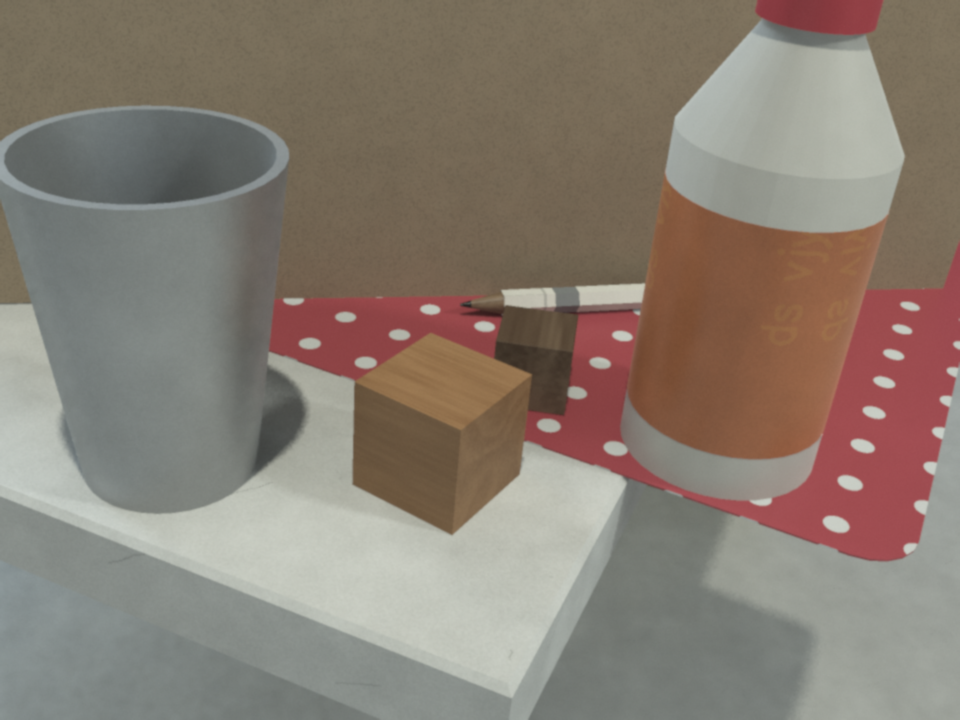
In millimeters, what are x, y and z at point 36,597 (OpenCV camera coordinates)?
(-497, 266, 1205)

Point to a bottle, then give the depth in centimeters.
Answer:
(762,254), 27.4 centimeters

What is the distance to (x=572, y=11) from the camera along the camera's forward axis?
1.177ft

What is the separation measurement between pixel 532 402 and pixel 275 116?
129 millimetres

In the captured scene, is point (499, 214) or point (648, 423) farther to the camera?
point (499, 214)

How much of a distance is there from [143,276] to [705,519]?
1252 millimetres

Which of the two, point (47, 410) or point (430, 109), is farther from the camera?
point (430, 109)

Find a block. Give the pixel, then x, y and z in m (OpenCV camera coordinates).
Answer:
(439, 430), at (-0.010, 0.018, 0.278)

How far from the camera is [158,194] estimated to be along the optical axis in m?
0.30

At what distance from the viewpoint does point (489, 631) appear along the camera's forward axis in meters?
0.26

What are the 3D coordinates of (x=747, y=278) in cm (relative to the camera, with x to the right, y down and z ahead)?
(6.9, -2.1, 27.8)

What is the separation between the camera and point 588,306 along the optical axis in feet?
1.32

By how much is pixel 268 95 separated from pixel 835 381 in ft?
0.66

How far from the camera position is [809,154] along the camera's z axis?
0.26 metres

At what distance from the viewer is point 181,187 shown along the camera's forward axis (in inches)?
11.73

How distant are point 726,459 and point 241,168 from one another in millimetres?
157

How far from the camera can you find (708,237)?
0.917 feet

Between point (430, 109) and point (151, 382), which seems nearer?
point (151, 382)

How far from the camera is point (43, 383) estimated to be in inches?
13.31
